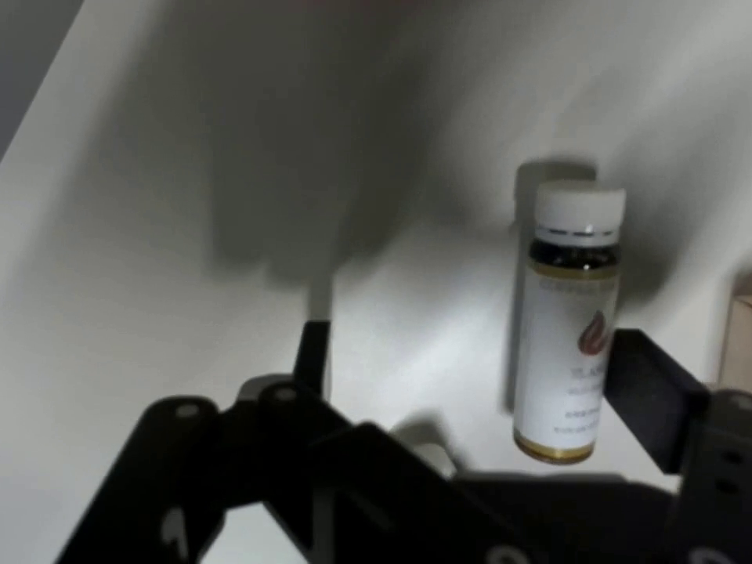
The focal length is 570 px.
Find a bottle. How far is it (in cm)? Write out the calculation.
Pixel: (570, 280)
Endpoints: (522, 318), (614, 325)
Apparent size = sqrt((614 - 522)**2 + (325 - 318)**2) = 92 px
Physical size ~ 2.4 cm
Distance = focal length * physical size / apparent size = 570 * 2.4 / 92 = 14.9 cm
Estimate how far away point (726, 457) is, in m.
0.09
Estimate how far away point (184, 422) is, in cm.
10.6
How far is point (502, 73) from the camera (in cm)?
15.2
